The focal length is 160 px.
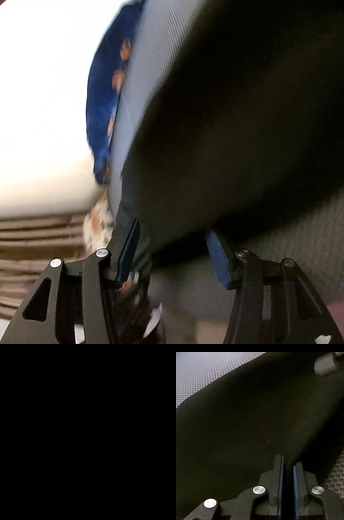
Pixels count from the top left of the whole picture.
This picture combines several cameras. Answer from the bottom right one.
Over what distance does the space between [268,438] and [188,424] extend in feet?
0.314

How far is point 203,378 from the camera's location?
27.4 centimetres

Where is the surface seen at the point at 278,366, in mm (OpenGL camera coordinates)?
(21, 86, -184)

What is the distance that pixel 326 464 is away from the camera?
14.0cm

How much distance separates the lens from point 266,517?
7.1 cm

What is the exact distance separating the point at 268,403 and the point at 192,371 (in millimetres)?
221

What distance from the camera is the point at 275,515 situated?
0.228ft

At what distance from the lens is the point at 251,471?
14.2 centimetres

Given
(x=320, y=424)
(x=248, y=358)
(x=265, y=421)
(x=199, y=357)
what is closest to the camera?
(x=320, y=424)

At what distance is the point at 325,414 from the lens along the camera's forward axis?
146 mm

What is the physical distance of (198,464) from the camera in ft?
0.513

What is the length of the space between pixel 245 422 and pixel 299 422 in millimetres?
57

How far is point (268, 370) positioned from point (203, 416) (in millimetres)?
96

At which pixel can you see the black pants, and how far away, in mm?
(240, 408), 176 mm

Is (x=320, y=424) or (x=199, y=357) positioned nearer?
(x=320, y=424)

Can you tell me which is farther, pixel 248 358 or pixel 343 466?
pixel 248 358

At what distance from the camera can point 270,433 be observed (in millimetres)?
156

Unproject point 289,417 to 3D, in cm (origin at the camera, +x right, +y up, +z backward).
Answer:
(3.0, 1.8, -15.7)
